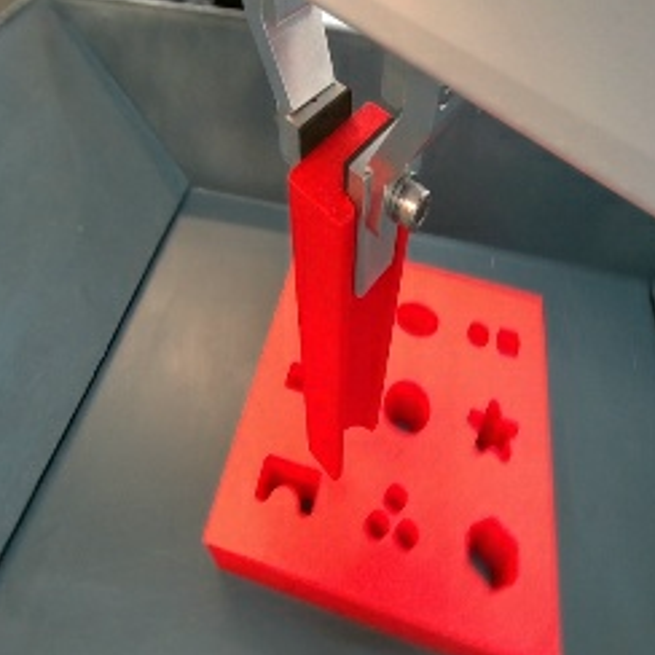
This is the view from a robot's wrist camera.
Can you tell how far the spot at (x=438, y=387) is from the camera, in centimetres?
Answer: 33.4
Along the optical axis, what's the offset from the spot at (x=97, y=393) to the spot at (x=140, y=208), in centimetres?
Answer: 7.7
Depth of the spot at (x=237, y=301) from the viewer, in centimetres?
Answer: 43.4
Find the depth of the spot at (x=393, y=157). (Unit: centimetres)
Answer: 11.4
What distance separates the spot at (x=511, y=401) from the spot at (x=100, y=336), in centimetres?
Answer: 36.9
